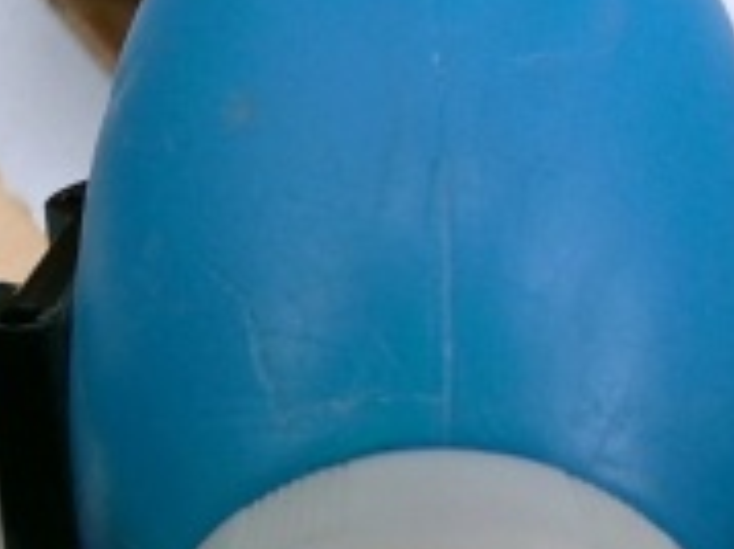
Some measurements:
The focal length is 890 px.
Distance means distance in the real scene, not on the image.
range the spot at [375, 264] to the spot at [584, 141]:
20 millimetres.
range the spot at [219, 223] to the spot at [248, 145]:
7 millimetres.
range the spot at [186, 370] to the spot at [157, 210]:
14 millimetres.
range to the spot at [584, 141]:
73 millimetres.
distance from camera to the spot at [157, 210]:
74 millimetres.
